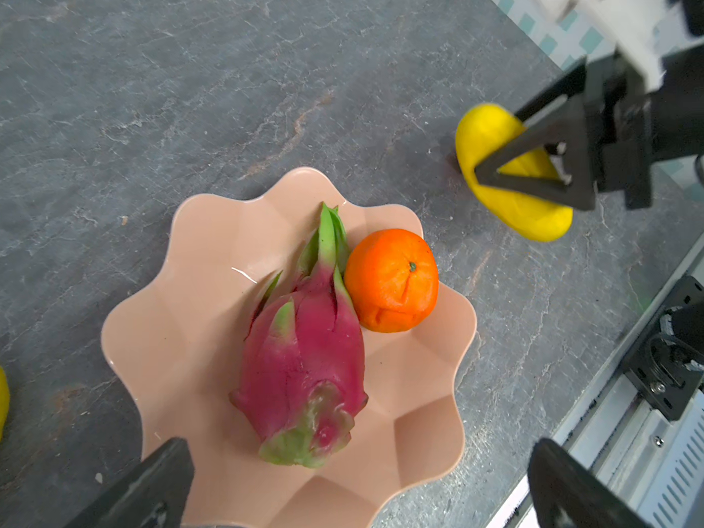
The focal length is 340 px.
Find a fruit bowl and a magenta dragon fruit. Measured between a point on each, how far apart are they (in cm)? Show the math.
Fruit bowl: at (175, 330), depth ≈ 24.0 cm
Magenta dragon fruit: at (299, 395), depth ≈ 19.3 cm
Offset across the image ≈ 10.0 cm
Depth offset = 24.0 - 19.3 = 4.7 cm
Total distance = √(offset across the image² + depth offset²) = √(10.0² + 4.7²) = 11.0 cm
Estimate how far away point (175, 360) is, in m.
0.234
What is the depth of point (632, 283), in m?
0.427
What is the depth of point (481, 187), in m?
0.272
